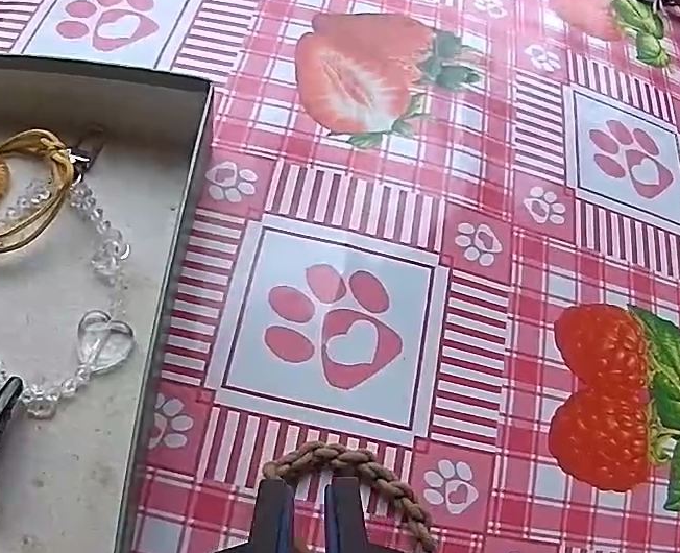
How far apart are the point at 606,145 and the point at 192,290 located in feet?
0.680

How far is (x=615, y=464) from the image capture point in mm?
222

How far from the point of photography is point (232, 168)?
9.68 inches

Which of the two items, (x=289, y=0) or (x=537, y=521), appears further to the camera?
(x=289, y=0)

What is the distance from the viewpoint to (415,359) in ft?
0.739

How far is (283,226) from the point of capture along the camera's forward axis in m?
0.238

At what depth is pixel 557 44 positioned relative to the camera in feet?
1.046

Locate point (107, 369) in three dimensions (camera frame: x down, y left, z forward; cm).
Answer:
(2.9, 7.5, 19.8)

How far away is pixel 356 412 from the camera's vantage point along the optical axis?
0.696ft

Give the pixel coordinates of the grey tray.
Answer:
(160, 289)

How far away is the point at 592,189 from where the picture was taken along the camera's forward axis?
10.94 inches

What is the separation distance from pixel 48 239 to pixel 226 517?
0.377 feet

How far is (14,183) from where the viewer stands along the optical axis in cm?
22.0

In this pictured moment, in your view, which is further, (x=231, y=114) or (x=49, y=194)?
(x=231, y=114)

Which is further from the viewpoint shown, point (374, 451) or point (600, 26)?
point (600, 26)

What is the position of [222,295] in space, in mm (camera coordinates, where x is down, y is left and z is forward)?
(7, 41, 222)

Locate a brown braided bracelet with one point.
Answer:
(389, 493)

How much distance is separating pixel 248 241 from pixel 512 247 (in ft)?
0.344

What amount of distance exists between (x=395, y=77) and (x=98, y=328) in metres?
0.169
